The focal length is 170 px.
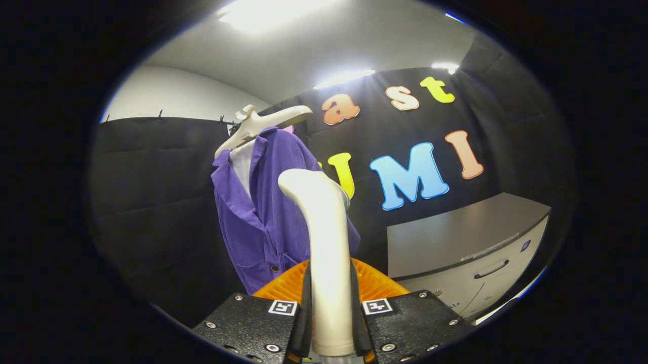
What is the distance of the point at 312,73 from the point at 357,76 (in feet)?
5.771

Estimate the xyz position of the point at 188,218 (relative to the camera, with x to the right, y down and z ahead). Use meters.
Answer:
(-0.769, 0.187, 0.652)

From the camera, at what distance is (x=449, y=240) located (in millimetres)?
321

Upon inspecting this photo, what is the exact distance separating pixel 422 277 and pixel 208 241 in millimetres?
997

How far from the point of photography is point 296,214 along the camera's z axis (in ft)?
1.161

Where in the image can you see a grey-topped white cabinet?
(471, 242)

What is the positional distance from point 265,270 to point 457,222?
57.7cm

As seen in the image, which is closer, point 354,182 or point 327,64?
point 354,182

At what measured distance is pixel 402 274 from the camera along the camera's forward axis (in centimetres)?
27.8

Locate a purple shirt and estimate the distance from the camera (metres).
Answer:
(268,202), 0.359 metres

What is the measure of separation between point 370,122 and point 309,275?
0.912 m

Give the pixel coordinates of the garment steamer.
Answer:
(324, 222)

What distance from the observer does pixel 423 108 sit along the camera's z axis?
2.314 feet

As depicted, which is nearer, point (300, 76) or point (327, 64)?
point (327, 64)

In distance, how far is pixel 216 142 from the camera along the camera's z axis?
39.66 inches

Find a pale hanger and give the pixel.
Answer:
(263,124)

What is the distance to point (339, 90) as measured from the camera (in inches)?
35.44

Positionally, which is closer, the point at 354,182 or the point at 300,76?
the point at 354,182

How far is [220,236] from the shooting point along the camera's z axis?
78.7 cm

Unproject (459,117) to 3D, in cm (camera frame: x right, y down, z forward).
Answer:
(73.0, -45.3, 62.1)

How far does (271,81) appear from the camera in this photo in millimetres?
1991
